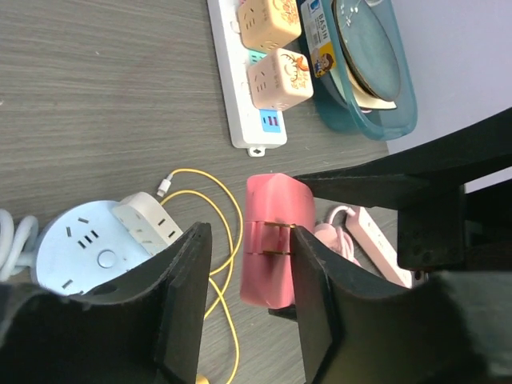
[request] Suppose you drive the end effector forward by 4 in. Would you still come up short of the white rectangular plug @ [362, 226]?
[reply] Yes.
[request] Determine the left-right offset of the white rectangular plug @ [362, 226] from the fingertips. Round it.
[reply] 7 in to the right.
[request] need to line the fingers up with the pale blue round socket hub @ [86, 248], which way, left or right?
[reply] Left.
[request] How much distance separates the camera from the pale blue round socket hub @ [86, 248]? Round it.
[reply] 10 in.
